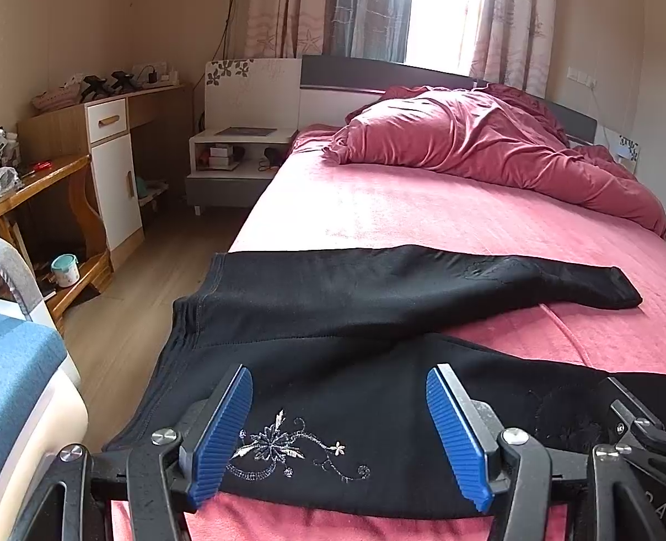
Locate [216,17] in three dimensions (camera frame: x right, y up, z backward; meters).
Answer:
(-0.690, 1.486, -1.501)

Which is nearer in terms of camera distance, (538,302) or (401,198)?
(538,302)

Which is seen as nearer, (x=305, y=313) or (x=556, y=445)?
(x=556, y=445)

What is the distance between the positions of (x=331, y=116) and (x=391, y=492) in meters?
1.794

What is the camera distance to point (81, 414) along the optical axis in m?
0.570

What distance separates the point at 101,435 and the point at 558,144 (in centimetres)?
210.2

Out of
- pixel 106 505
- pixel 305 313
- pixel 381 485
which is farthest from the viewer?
pixel 305 313

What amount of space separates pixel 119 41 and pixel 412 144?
1.832m

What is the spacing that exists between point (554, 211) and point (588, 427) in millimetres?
878

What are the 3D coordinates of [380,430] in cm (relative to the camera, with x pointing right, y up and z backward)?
(4.4, -15.2, -29.6)

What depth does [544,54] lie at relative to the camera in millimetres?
1440

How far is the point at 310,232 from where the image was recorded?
0.651 m

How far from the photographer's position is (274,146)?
1700 mm

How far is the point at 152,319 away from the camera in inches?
42.06

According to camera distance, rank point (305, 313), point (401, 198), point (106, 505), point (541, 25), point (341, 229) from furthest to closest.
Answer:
point (541, 25), point (401, 198), point (341, 229), point (305, 313), point (106, 505)

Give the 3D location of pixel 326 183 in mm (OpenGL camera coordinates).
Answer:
(-19, 238, -912)

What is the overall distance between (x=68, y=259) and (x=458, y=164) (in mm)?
1407

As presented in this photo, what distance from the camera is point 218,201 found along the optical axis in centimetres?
164.4

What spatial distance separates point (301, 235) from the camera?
2.084 ft

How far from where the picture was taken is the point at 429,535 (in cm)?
21.3

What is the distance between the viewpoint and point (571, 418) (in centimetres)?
29.9

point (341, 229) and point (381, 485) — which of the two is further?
point (341, 229)

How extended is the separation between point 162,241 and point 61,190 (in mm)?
628
